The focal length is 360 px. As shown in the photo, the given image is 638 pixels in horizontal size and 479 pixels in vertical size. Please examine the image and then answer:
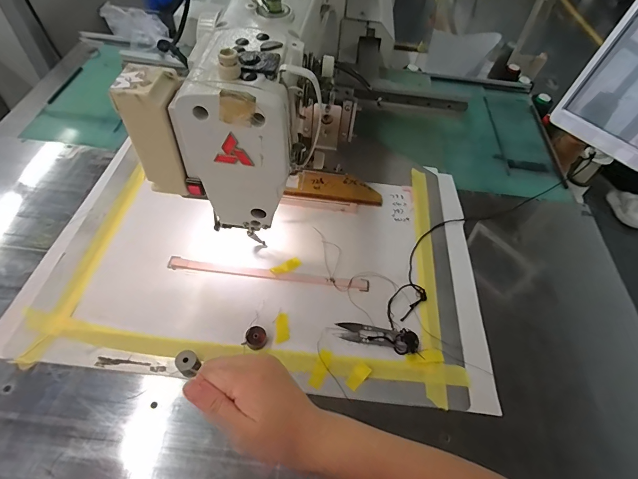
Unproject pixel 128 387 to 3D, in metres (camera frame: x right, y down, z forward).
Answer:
(-0.212, 0.164, 0.400)

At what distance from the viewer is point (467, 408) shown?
16.09 inches

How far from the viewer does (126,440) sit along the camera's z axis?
0.376 m

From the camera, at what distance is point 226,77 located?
31.3 centimetres

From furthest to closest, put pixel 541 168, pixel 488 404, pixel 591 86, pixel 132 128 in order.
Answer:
pixel 541 168 > pixel 591 86 > pixel 488 404 > pixel 132 128

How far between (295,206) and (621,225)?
6.126ft

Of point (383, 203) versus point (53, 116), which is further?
point (53, 116)

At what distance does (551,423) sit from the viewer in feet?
1.370

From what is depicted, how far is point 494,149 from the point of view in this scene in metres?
0.695

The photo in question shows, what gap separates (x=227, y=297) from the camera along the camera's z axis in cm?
47.8

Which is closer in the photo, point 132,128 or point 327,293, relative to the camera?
point 132,128

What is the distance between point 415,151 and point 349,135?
14.1 cm

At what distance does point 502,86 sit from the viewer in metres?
0.828

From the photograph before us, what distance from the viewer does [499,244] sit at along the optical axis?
560mm

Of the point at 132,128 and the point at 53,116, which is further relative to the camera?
the point at 53,116

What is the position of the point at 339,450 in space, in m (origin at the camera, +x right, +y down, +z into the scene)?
(0.016, 0.162, 0.277)

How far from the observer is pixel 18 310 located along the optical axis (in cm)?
44.0

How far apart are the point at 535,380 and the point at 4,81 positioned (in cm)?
138.7

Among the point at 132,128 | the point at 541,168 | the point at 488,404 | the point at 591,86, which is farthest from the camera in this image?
the point at 541,168

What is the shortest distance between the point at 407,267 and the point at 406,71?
54.1 centimetres

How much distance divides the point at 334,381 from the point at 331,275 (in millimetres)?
142

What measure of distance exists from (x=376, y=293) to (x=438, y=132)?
1.193 ft

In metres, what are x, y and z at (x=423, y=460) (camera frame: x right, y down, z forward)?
(0.084, 0.178, 0.290)
